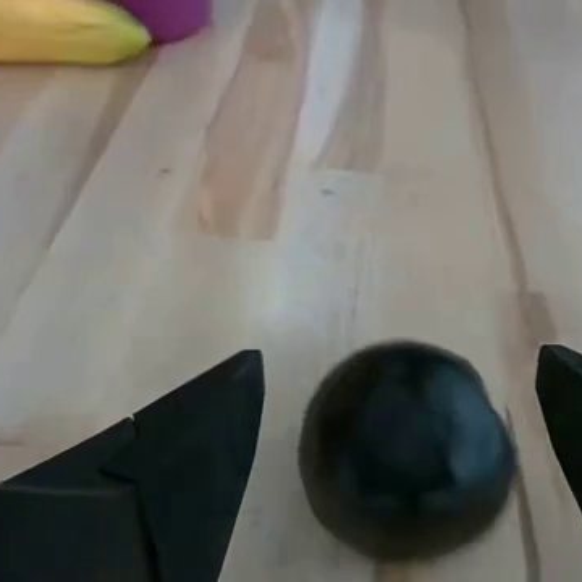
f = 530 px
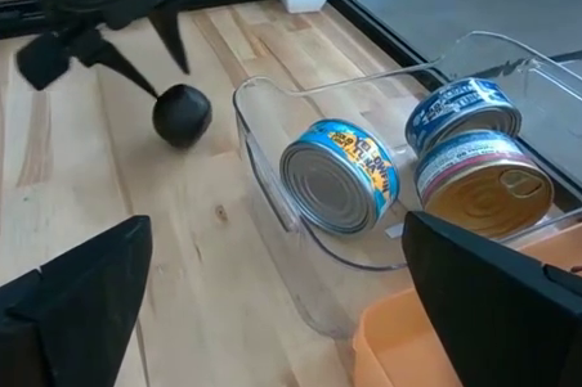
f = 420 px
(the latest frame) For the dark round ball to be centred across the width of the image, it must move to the right.
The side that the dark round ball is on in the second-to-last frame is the right.
